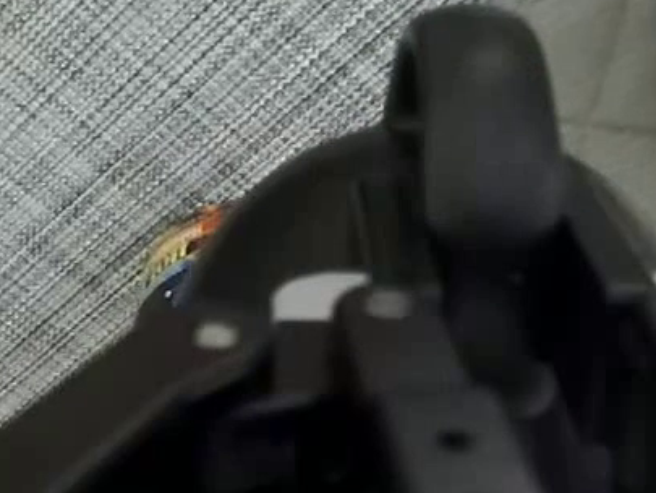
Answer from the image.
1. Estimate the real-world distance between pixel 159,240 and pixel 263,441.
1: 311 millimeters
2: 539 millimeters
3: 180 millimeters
1
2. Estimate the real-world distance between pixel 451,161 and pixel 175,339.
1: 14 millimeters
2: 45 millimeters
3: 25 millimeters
2
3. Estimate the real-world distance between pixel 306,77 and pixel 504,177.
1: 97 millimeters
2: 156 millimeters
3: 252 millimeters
3
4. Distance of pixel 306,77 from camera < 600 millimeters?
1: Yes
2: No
1
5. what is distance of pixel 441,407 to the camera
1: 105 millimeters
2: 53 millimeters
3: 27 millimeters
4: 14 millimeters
1
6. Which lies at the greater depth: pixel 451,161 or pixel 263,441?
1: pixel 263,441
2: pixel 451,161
2
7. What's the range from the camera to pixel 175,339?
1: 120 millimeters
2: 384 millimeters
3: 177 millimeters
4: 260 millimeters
1
